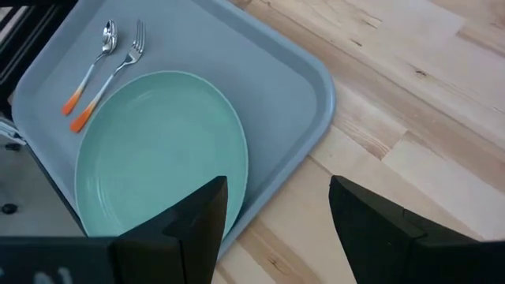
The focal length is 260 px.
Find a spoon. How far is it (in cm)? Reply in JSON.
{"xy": [109, 35], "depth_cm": 39.7}
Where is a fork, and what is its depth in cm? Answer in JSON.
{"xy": [136, 51], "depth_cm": 38.9}
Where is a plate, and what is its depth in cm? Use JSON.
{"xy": [163, 140], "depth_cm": 35.0}
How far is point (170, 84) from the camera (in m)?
0.357
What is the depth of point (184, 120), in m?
0.347
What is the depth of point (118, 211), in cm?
35.1
